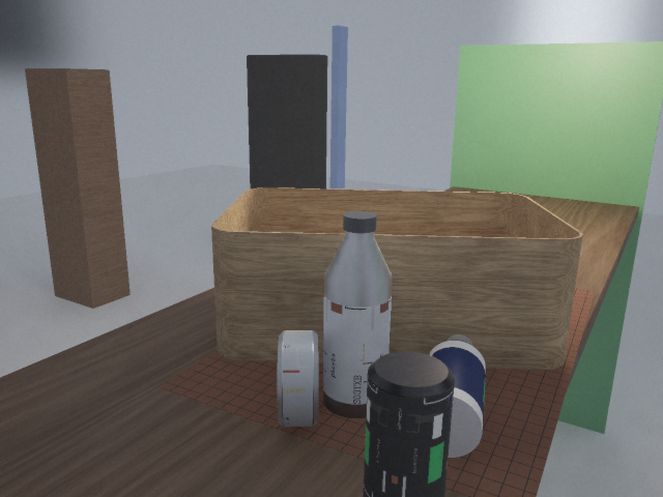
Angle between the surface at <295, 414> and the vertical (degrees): 18
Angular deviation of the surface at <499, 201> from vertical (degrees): 0
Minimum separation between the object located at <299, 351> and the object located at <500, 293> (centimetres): 7
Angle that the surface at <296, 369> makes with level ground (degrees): 51
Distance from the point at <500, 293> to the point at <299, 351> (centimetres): 24
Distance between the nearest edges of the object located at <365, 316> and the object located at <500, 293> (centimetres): 4
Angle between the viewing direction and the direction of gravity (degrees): 74
